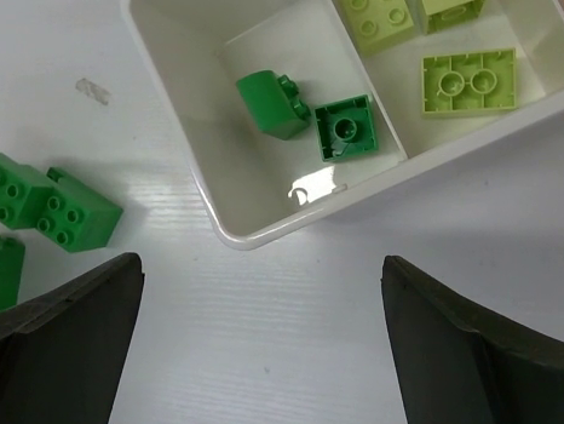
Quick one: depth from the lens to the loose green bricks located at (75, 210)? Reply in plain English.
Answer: It's 29.6 cm away.
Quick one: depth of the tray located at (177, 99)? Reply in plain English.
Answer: It's 22.6 cm away.
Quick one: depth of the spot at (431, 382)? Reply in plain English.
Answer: It's 10.1 cm away.
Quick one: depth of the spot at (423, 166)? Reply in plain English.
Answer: It's 19.3 cm away.
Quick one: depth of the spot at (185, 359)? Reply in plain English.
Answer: It's 32.4 cm away.
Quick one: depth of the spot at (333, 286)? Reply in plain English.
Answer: It's 29.8 cm away.
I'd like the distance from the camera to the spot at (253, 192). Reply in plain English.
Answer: It's roughly 25.9 cm from the lens.
